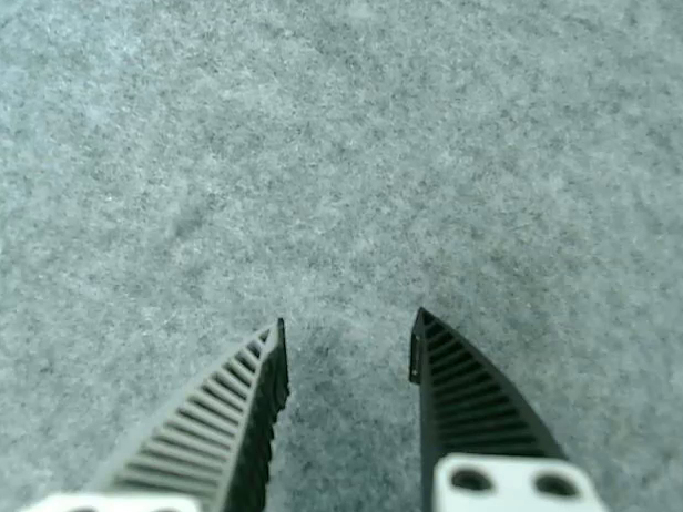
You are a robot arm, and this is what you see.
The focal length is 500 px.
Q1. What's the depth to point 92,190, in mm? A rough figure will do.
A1. About 168 mm.

Q2. Measure the straight-line distance from point 241,200 to point 315,120. (Unit: mm) A rough figure will do.
A2. About 39 mm.

Q3. Give me the depth of point 490,129. (Unit: mm) A rough figure will do.
A3. About 188 mm.

Q4. dist point 490,129 to point 464,147, in mm? A rough figure will do.
A4. About 13 mm.

